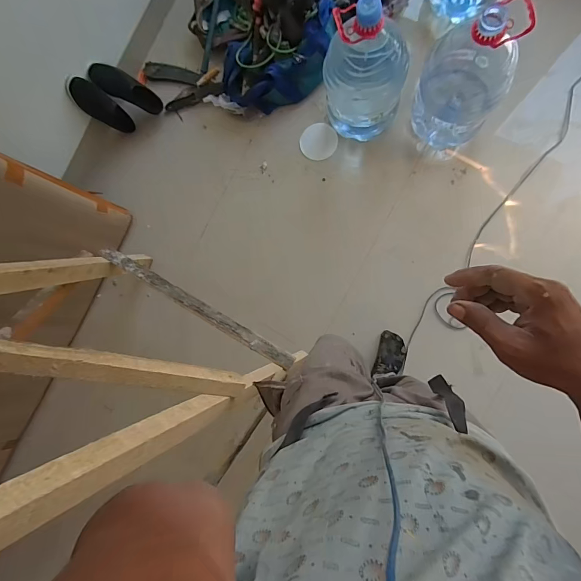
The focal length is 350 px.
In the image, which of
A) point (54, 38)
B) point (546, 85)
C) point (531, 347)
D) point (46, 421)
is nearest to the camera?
point (531, 347)

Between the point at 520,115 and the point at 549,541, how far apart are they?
5.124 ft

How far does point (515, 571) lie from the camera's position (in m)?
0.204

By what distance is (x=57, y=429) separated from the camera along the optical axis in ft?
4.941

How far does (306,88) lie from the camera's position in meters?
1.296

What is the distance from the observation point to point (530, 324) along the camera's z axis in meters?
0.283

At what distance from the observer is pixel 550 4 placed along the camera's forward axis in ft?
4.666

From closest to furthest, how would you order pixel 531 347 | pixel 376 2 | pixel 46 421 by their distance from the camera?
pixel 531 347
pixel 376 2
pixel 46 421

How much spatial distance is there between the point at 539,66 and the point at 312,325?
5.049 feet

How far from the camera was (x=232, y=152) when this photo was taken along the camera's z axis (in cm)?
136.9

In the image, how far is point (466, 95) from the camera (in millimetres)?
1181

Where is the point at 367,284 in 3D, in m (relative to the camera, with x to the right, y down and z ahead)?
(0.276, -0.020, 1.270)

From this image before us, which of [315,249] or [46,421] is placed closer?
[315,249]

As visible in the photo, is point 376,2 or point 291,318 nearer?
point 376,2

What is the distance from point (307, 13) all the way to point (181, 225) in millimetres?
845

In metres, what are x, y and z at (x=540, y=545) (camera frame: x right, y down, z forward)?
(0.180, 0.184, 0.255)

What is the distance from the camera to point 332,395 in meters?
0.541

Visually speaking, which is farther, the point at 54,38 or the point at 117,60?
the point at 117,60

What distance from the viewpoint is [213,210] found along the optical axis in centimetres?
139.5

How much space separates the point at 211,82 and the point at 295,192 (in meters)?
0.560

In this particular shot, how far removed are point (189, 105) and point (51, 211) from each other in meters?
0.666

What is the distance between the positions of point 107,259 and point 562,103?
1.593 meters

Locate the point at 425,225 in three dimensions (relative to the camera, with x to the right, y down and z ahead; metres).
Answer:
(0.477, -0.229, 1.244)
